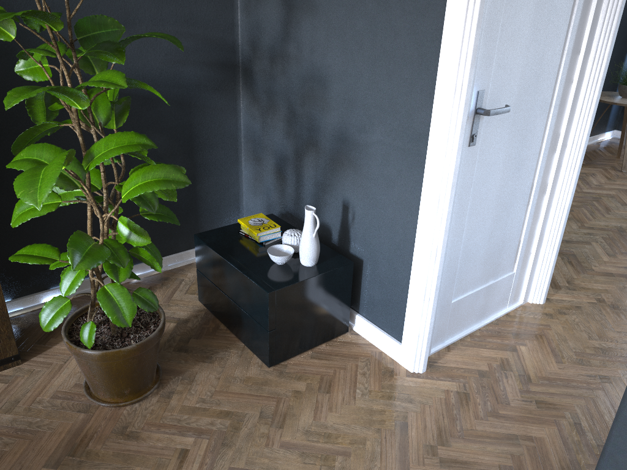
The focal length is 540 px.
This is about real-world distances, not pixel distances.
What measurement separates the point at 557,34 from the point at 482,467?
1.69m

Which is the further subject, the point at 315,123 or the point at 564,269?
the point at 564,269

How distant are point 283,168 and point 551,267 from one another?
4.84 ft

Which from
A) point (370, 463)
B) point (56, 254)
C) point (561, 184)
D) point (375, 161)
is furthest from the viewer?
point (561, 184)

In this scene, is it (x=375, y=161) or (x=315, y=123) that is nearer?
(x=375, y=161)

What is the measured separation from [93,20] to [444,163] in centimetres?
140

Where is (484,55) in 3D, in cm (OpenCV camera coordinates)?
(61, -67, 193)

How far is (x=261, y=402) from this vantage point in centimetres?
216

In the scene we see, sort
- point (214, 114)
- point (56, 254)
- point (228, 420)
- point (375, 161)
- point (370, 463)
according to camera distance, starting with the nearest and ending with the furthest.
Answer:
point (56, 254) < point (370, 463) < point (228, 420) < point (375, 161) < point (214, 114)

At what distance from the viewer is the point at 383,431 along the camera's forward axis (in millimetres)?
2051

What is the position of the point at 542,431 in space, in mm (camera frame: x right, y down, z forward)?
(875, 717, 2077)

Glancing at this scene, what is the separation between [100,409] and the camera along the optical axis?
6.89 feet

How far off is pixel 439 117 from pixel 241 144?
1.47m

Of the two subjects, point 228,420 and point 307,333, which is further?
point 307,333

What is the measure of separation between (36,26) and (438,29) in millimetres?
1546

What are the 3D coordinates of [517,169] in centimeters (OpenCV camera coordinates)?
(89, -32, 237)

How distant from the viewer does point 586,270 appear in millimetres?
3236

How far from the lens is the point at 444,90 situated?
72.5 inches

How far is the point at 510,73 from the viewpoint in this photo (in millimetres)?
2077

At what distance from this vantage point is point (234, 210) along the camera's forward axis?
3228mm

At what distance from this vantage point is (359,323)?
8.50 feet

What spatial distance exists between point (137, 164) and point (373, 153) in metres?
1.24

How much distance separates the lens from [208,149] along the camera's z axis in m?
2.96
